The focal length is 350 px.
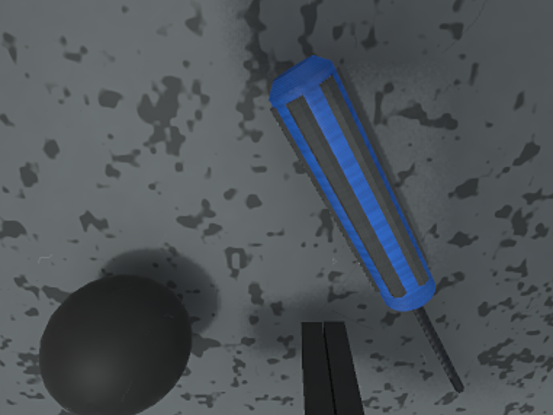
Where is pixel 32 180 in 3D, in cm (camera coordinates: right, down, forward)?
(-6.9, -0.7, 10.1)

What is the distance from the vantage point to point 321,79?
0.075 meters

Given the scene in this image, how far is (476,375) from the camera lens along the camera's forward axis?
137 mm

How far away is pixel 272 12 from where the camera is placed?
0.277 feet

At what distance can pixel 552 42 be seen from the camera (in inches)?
3.43

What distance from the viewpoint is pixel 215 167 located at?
10.0 centimetres

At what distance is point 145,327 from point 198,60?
68mm

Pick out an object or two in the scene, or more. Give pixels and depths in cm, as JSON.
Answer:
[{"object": "ball", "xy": [115, 347], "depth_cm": 8.3}, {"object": "screwdriver", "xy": [356, 187], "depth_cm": 8.4}]

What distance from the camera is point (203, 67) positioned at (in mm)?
89

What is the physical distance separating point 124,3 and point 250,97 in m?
0.035

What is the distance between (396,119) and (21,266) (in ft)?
0.407

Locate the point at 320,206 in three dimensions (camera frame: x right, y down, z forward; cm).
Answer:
(1.3, 0.0, 10.5)

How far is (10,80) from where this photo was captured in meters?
0.090

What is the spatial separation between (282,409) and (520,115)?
5.48 inches

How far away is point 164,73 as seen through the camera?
0.090 meters
